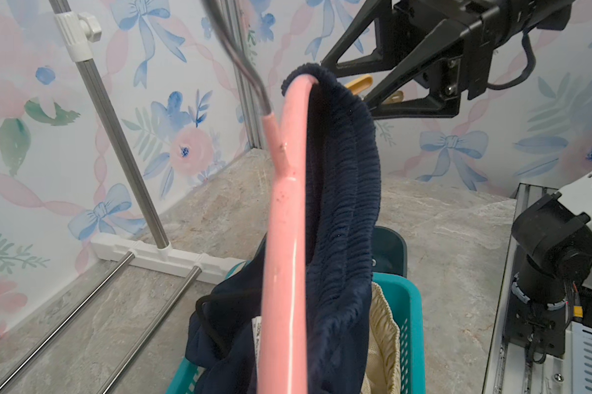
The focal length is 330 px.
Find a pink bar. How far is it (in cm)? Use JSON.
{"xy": [283, 367], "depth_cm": 7.6}
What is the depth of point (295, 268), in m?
0.090
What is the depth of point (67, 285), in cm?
66.2
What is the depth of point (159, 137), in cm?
79.6
